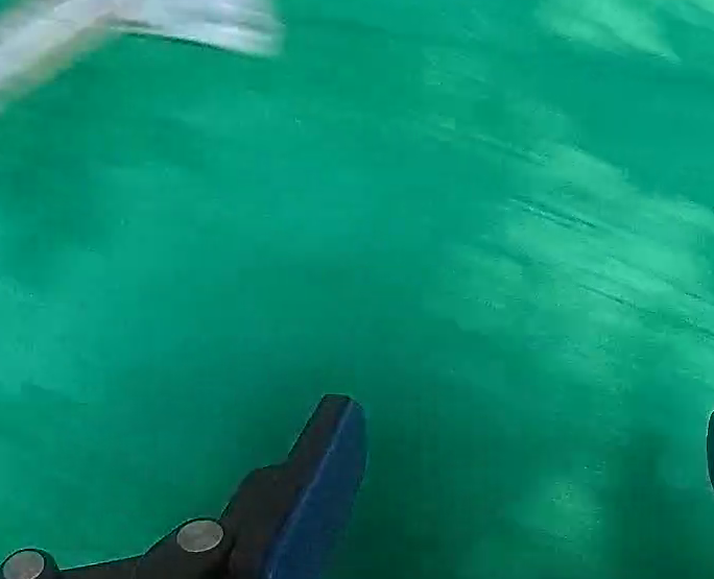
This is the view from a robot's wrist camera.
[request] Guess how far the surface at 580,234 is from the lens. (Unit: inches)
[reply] ~6.5 inches
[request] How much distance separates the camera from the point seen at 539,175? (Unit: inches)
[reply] ~7.0 inches
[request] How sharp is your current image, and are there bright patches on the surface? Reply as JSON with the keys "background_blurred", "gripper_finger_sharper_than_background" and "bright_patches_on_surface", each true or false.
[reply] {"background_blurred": true, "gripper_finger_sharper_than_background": true, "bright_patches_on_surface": true}
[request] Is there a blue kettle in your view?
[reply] No, there is no blue kettle in view.
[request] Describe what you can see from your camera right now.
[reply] Most of the view is a green surface with lighter, streaky patches. A black gripper finger with a dark blue pad and round silvery fasteners reaches in from the bottom, and a bit of something dark shows at the right edge. In the top left corner there is a blurred whitish object that I can't identify.
